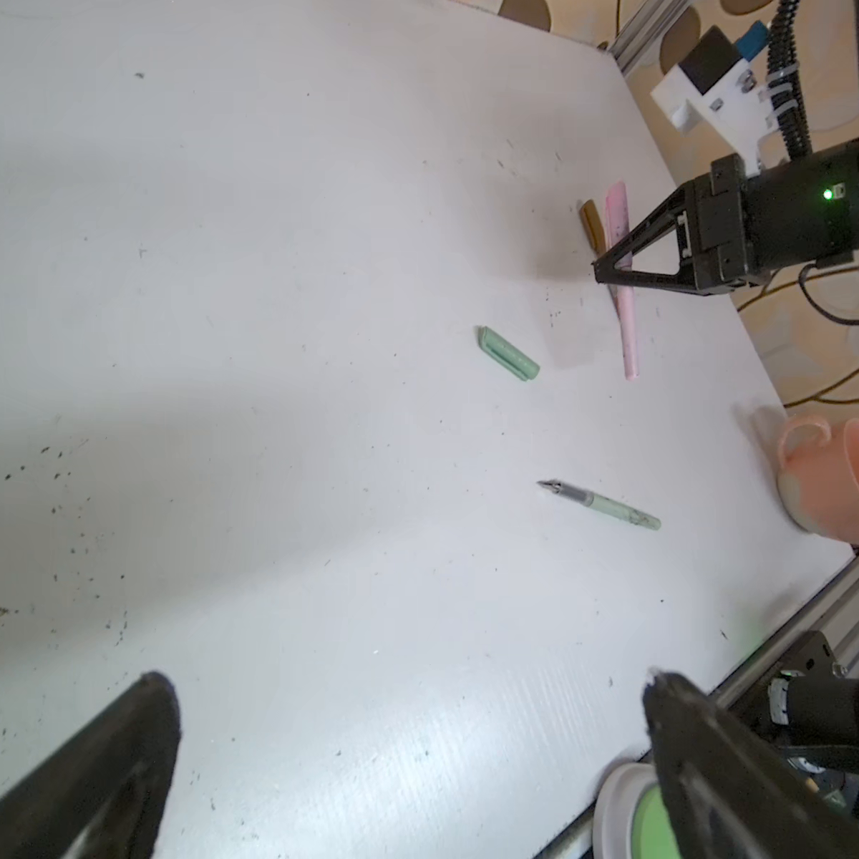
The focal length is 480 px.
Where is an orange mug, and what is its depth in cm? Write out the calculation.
Position in the image: (843, 481)
Endpoints: (846, 421), (846, 542)
Apparent size = 542 − 421 = 121 px
Actual size ≈ 11.5 cm
Depth = focal length × actual size ÷ apparent size = 480 × 11.5 ÷ 121 = 45.6 cm
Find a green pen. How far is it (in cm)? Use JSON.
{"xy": [590, 499], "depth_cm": 38.7}
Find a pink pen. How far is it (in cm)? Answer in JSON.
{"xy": [628, 326], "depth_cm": 42.3}
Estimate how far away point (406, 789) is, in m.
0.263
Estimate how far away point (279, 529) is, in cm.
27.6
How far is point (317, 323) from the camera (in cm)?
33.1
